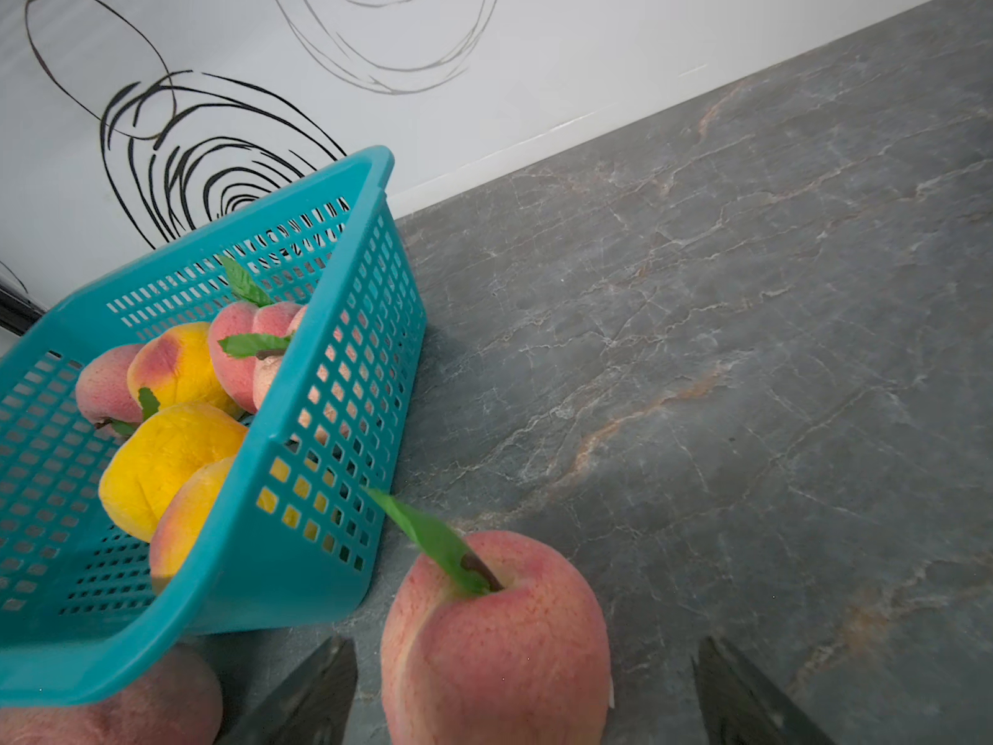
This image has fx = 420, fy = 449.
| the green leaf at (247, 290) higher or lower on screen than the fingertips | higher |
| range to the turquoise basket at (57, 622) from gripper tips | 38.8 centimeters |
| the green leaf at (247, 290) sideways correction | left by 19.3 centimeters |
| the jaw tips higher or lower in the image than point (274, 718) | higher |
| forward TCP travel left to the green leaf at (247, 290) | 21.3 centimeters |
